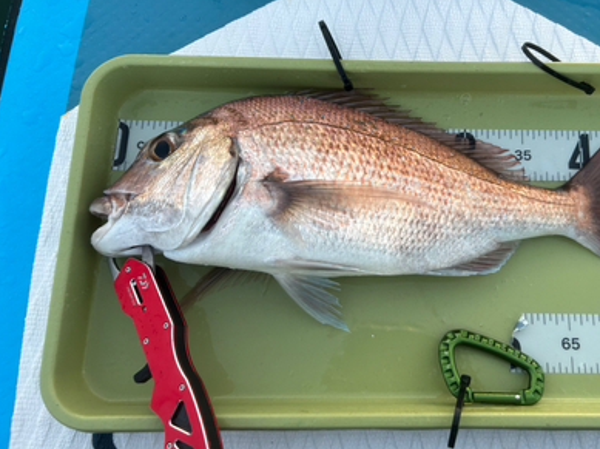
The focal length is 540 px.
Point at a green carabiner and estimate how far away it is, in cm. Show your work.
Location: (497, 351)
Edges: (440, 347), (543, 392)
Apparent span = sqrt((543 - 440)**2 + (392 - 347)**2) = 112 px
Actual span ~ 9.5 cm
Distance from the camera = focal length * actual span / apparent span = 540 * 9.5 / 112 = 45.8 cm
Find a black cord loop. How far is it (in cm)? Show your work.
Location: (458, 409)
Edges: (451, 448), (465, 374)
Apparent span = sqrt((465 - 451)**2 + (448 - 374)**2) = 75 px
Actual span ~ 6.0 cm
Distance from the camera = focal length * actual span / apparent span = 540 * 6.0 / 75 = 43.2 cm
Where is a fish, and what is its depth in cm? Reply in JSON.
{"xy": [363, 196], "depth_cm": 43.8}
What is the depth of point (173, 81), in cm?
50.9
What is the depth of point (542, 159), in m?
0.513
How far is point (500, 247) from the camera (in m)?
0.479
